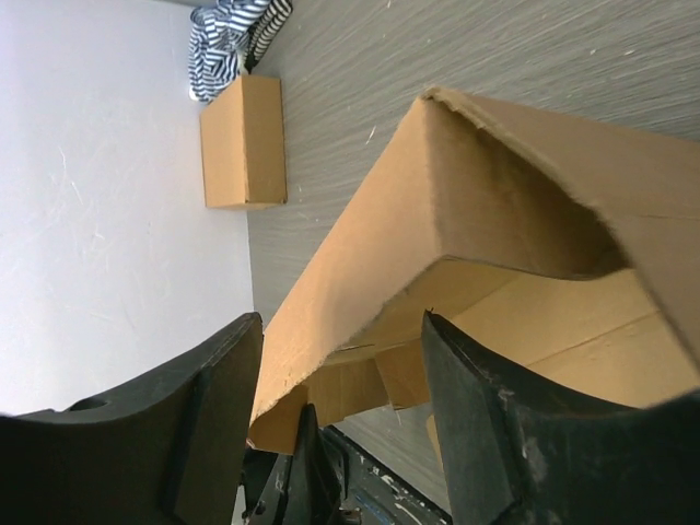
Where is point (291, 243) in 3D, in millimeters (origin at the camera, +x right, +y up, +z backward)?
(-81, 37, -658)

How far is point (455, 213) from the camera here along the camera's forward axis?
101 millimetres

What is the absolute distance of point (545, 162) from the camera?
95mm

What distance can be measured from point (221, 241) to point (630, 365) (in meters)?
0.76

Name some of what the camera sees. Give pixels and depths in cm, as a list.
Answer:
- raised wall (361, 275): 13.7 cm

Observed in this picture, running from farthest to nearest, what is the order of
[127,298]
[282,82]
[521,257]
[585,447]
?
[127,298] > [282,82] > [521,257] > [585,447]

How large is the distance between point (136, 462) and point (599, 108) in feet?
0.96

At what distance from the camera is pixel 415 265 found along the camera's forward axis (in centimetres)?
10.4

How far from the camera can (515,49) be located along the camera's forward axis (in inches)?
11.77

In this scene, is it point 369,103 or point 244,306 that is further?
point 244,306

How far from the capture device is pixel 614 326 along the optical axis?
0.26 metres

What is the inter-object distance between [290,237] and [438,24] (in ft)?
1.24

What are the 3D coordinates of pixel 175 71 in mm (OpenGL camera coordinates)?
(-317, 368, -802)

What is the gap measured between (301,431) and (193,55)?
70.0 cm

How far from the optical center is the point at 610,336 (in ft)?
0.85

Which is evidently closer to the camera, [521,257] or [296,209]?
[521,257]

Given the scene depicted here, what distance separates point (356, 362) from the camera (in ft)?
1.40

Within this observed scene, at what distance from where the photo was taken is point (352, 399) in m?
0.43
